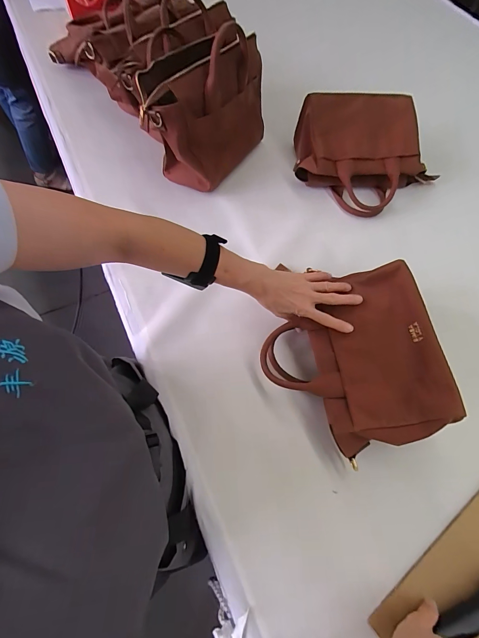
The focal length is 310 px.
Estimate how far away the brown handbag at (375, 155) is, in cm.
68.5
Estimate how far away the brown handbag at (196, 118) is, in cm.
64.0
